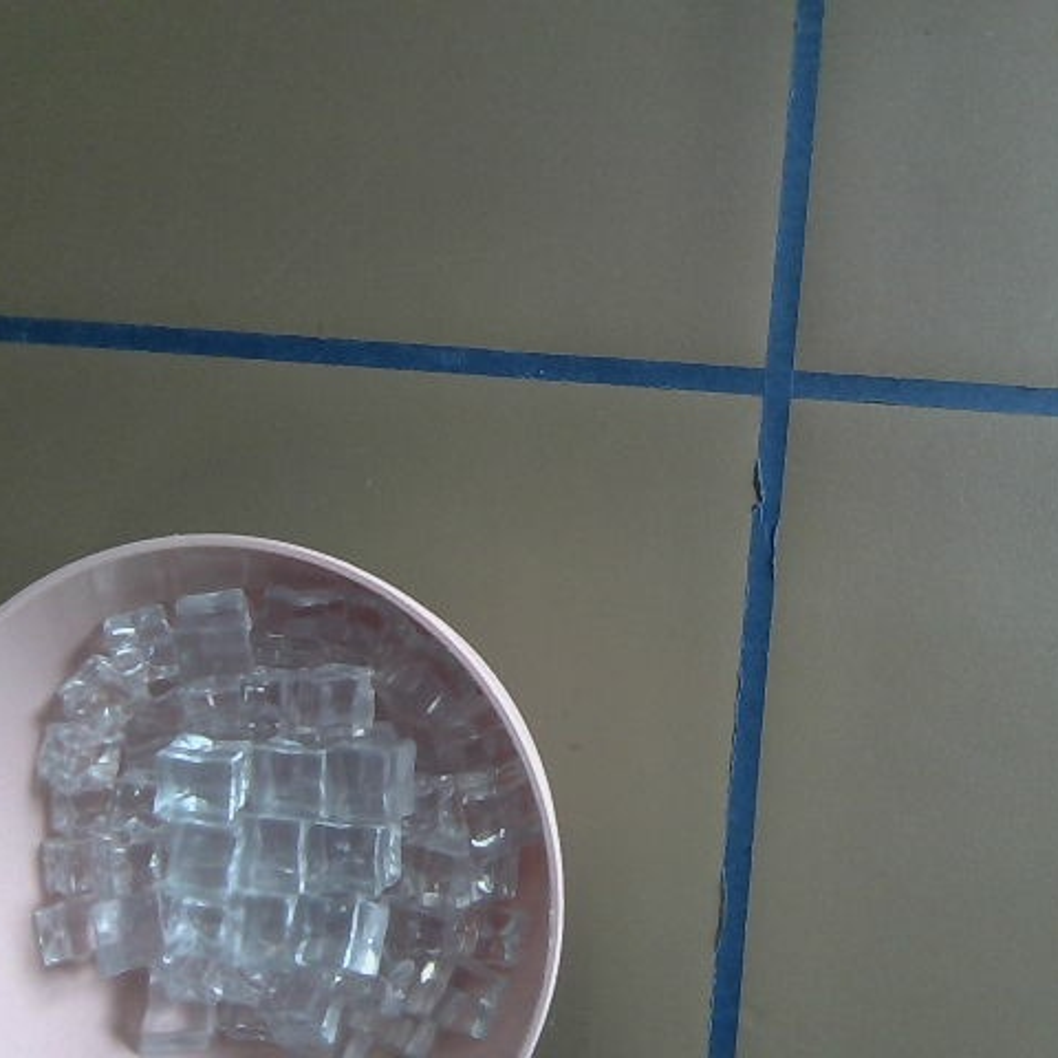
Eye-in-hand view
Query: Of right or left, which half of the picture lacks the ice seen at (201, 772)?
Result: right
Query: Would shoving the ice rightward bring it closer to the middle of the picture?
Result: yes
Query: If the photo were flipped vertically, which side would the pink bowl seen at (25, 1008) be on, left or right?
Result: left
